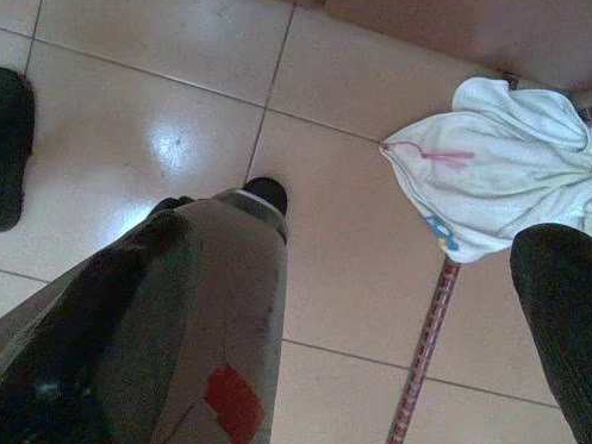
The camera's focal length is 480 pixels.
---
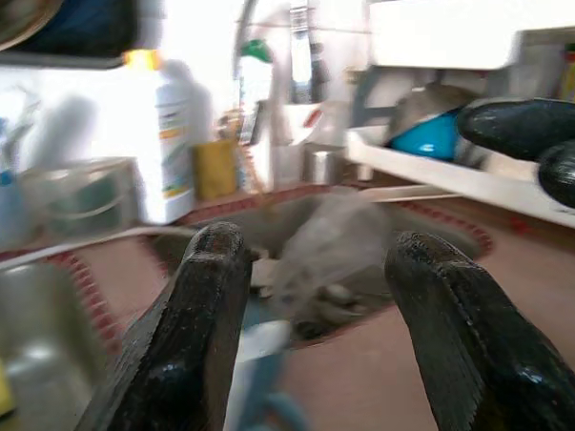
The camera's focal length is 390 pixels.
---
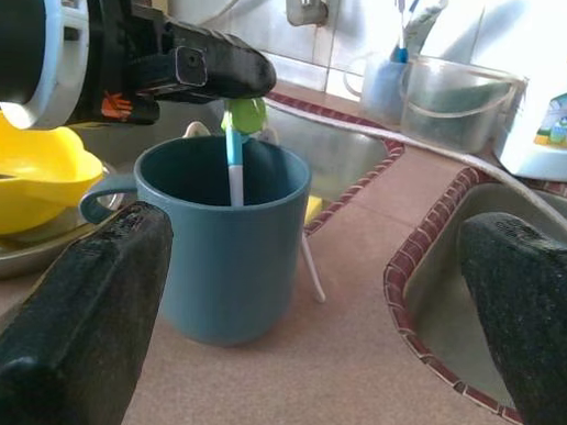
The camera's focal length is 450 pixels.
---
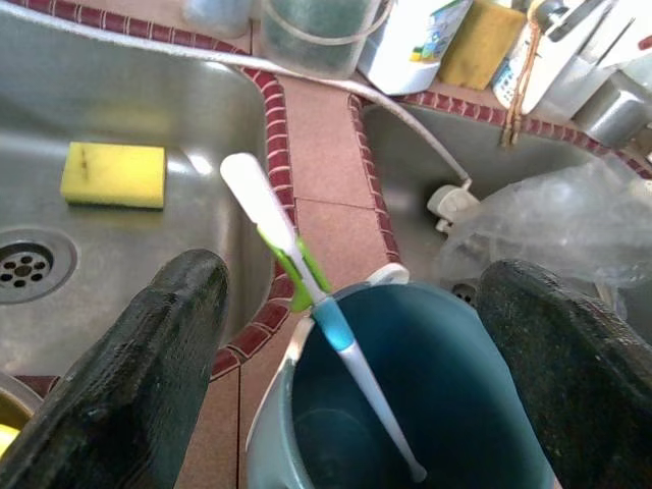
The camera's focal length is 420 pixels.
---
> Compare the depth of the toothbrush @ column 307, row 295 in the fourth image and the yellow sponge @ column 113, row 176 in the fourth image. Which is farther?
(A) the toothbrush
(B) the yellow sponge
B
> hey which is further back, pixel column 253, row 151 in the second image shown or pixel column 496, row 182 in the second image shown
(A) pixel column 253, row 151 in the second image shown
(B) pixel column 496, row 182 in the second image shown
A
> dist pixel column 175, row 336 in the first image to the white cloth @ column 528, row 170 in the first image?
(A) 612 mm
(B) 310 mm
A
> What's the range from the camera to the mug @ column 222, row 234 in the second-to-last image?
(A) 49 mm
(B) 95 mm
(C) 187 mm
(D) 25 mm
C
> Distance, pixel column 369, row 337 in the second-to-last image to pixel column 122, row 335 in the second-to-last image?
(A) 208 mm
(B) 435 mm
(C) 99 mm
A
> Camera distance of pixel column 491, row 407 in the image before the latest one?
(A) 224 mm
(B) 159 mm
A
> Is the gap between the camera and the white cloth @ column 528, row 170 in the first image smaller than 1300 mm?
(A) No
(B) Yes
B
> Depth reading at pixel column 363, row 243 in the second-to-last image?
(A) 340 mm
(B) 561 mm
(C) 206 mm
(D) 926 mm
A
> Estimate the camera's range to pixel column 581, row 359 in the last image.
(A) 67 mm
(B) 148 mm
A
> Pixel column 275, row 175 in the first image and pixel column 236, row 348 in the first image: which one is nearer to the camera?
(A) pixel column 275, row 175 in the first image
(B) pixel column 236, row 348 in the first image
B
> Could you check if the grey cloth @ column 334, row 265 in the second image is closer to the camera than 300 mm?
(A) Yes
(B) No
B
